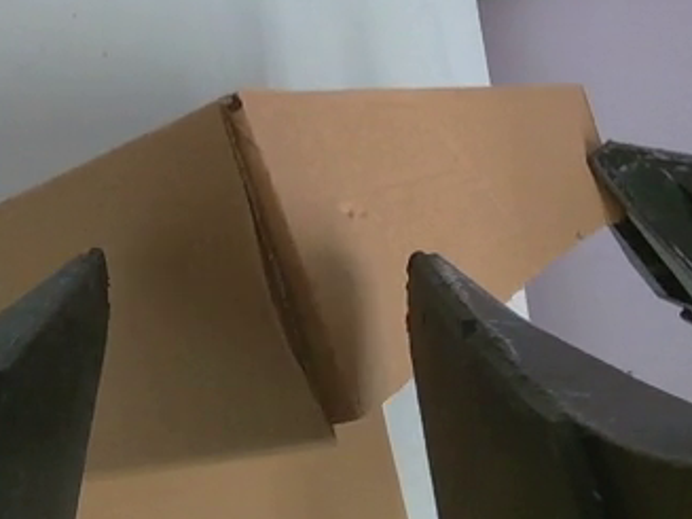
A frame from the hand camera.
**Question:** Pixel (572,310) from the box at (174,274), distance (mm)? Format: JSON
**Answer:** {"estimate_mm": 733}

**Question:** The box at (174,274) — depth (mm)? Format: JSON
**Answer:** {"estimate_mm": 158}

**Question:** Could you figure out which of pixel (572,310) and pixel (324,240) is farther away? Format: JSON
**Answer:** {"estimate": "pixel (572,310)"}

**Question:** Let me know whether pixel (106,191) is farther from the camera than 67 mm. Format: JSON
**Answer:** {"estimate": true}

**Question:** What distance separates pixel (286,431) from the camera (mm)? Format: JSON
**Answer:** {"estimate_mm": 151}

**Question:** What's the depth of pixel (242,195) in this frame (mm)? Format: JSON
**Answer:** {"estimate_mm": 146}

